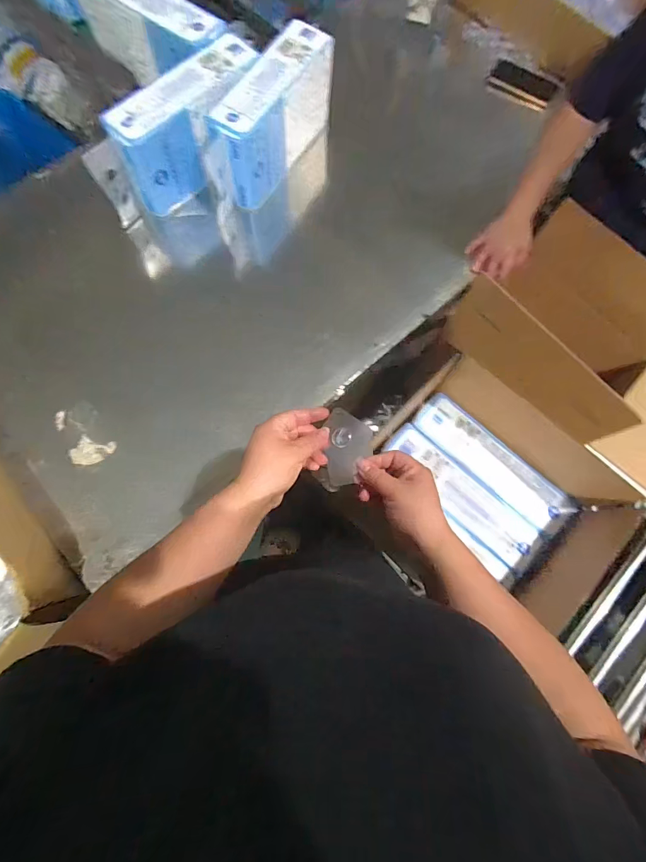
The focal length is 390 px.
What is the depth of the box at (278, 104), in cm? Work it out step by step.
Opposite edges: (330, 37), (220, 163)
Actual size ≈ 33.2 cm
Size in pixels = √((330 − 220)² + (163 − 37)²) = 167 px
Distance = focal length × actual size / size in pixels = 390 × 33.2 / 167 = 77.5 cm
